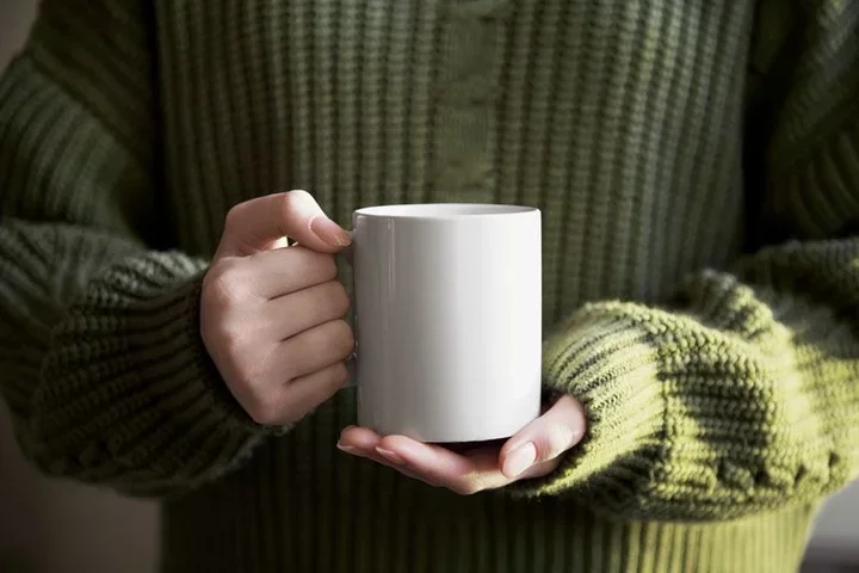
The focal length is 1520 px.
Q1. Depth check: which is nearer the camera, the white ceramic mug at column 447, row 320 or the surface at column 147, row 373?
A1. The white ceramic mug at column 447, row 320

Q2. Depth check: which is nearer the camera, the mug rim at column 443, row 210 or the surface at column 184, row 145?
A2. The mug rim at column 443, row 210

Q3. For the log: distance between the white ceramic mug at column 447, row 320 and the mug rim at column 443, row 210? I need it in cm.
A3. 6.5 cm

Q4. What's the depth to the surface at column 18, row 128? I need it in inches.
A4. 33.5 in

